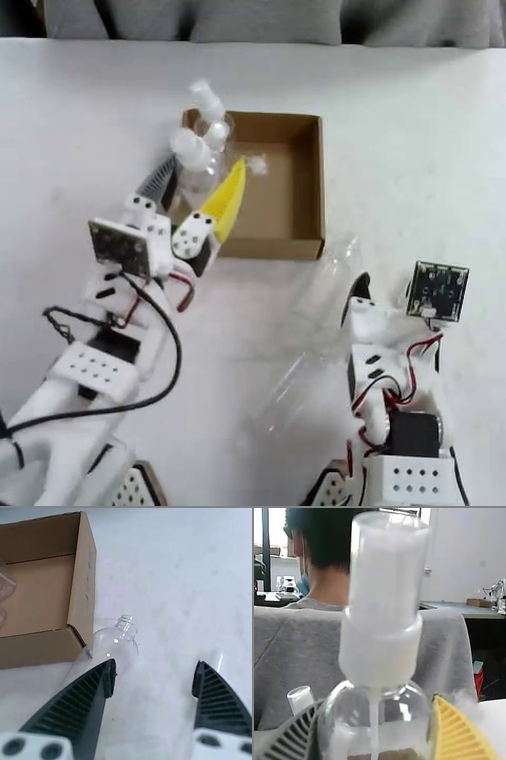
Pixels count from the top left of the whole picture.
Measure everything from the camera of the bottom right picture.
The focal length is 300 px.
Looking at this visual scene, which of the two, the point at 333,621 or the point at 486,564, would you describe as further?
the point at 486,564

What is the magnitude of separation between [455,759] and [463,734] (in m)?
0.01

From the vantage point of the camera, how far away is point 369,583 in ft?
0.25

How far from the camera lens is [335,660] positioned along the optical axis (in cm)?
38.7

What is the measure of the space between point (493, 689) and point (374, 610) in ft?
5.66

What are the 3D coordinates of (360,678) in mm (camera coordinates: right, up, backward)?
(-6, -13, -89)

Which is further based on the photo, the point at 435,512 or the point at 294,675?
the point at 435,512

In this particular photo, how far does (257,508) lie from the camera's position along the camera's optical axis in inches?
101.31

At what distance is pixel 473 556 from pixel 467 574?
17.8cm

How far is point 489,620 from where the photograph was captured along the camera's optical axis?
6.701 feet

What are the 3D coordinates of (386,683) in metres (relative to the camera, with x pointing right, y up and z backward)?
(0.002, -0.015, -0.089)

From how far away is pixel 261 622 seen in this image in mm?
342

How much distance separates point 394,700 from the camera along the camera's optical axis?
9.4 cm

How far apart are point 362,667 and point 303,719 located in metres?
0.03

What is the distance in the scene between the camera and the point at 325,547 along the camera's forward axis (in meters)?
0.49

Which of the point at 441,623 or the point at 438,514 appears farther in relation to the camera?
the point at 438,514

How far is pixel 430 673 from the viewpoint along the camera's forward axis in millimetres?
474
